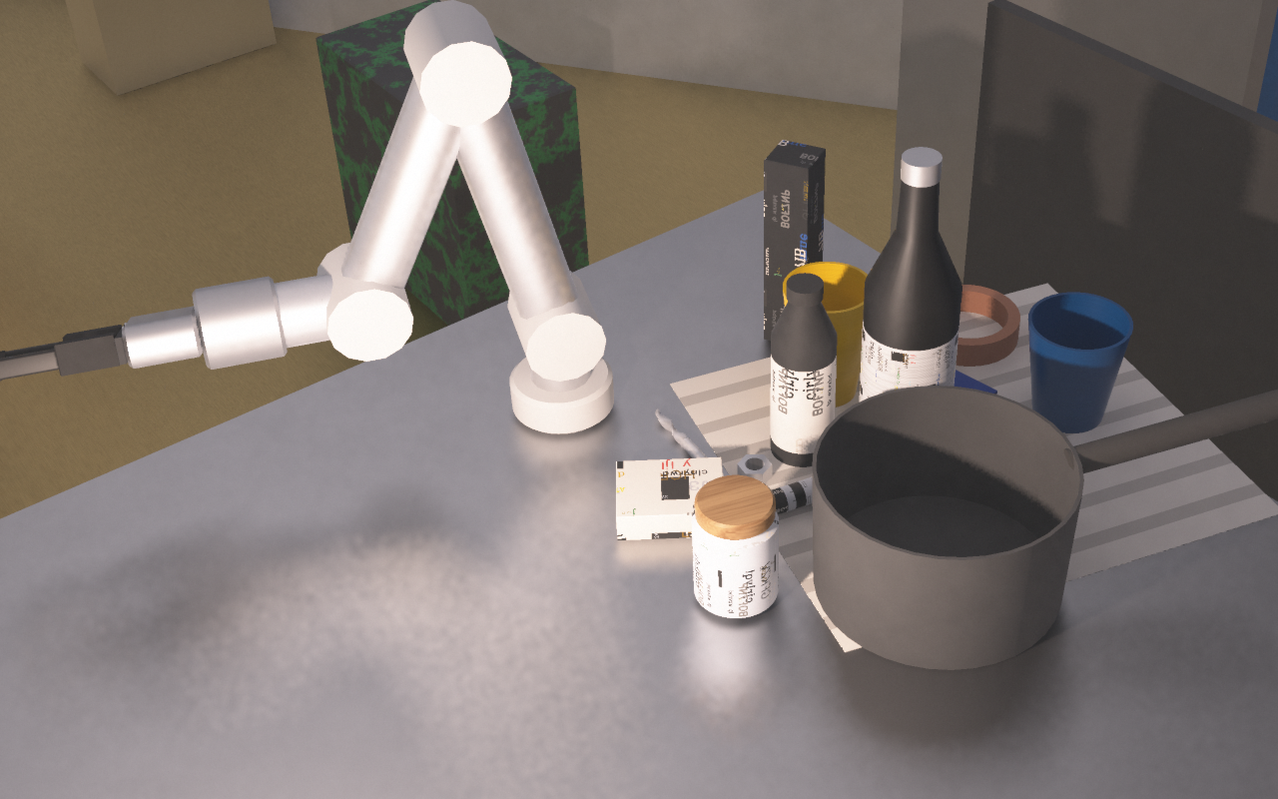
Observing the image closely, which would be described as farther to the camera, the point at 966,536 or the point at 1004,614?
the point at 966,536

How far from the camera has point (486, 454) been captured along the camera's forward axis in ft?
4.850

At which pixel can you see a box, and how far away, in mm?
(791,219), 1496 mm

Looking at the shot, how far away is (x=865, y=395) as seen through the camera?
1376 millimetres

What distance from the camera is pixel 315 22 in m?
4.275

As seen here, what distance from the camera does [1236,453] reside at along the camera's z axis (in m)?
1.852

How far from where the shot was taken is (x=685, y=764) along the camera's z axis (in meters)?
1.198

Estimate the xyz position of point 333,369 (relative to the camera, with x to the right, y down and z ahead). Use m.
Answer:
(-0.570, -0.057, 3.160)

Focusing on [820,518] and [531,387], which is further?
[531,387]

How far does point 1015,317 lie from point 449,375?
527 millimetres

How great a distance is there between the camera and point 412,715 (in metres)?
1.246

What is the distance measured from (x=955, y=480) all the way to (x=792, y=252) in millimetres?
266

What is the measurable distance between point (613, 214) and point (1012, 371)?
81.80 inches

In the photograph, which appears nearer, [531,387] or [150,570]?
[150,570]

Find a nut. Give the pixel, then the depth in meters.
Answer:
(755, 467), 1.444 meters

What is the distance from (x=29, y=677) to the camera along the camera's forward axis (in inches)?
50.91

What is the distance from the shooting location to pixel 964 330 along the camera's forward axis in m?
1.590

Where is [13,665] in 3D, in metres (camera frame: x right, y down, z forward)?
(-0.482, 0.205, 1.304)

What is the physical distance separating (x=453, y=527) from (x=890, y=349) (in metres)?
0.389
